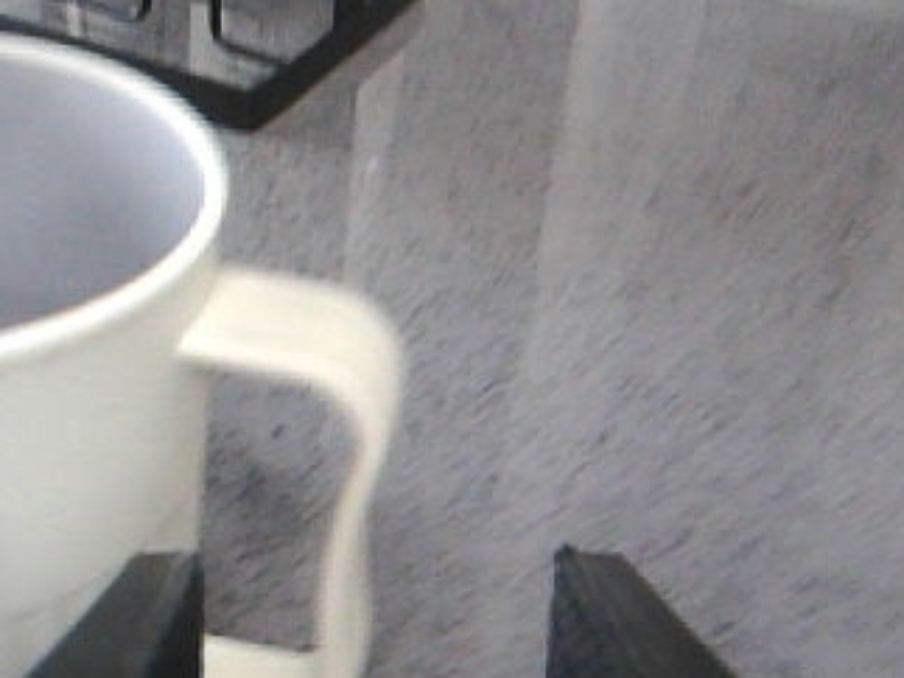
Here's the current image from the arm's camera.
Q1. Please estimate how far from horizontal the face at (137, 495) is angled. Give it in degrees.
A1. 88 degrees

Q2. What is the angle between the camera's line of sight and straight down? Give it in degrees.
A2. 54 degrees

